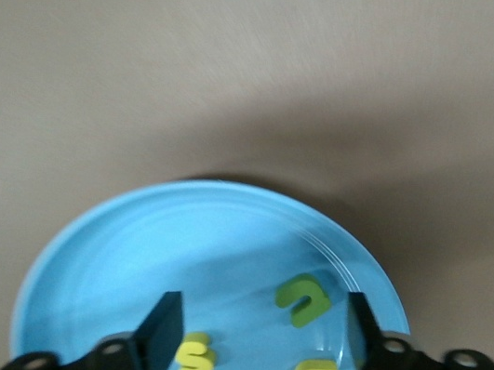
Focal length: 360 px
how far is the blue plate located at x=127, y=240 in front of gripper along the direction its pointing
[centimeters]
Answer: 1.6
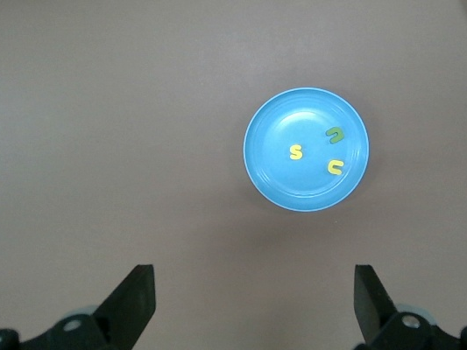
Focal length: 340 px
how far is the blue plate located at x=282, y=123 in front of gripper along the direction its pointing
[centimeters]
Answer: 38.9
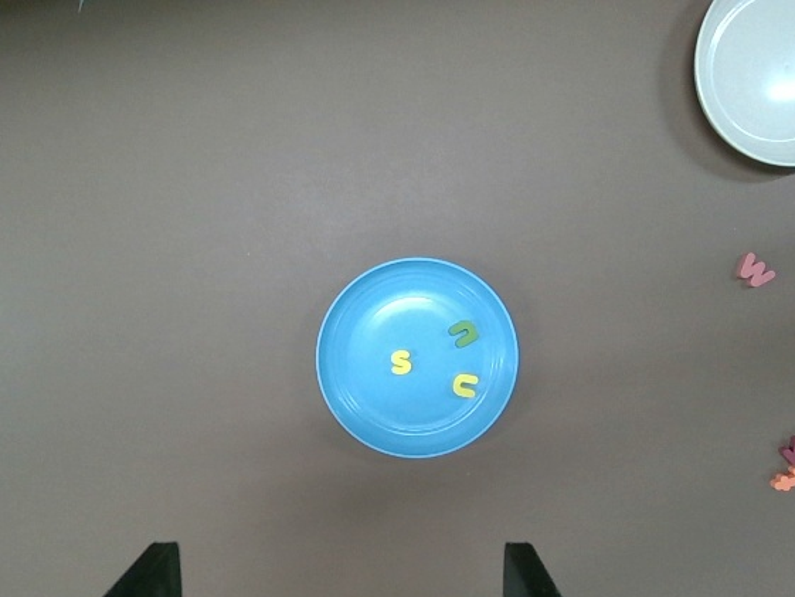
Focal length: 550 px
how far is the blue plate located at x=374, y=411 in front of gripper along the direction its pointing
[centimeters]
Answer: 39.0
